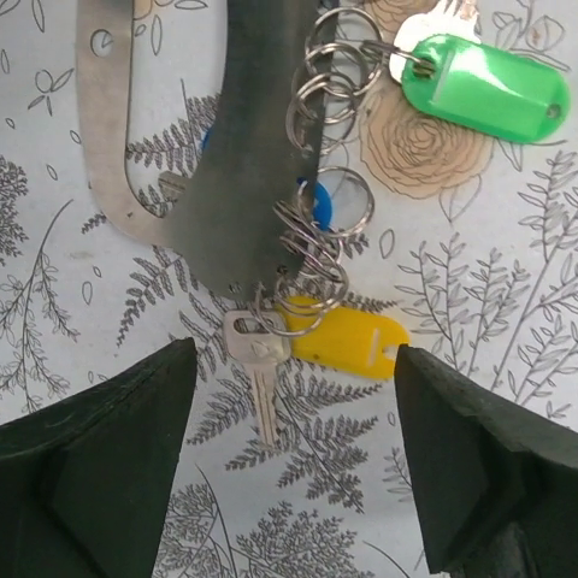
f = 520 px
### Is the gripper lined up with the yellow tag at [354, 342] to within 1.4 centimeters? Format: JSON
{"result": false}

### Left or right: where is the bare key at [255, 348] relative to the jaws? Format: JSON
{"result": "left"}

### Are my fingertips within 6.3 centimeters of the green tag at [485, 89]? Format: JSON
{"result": false}

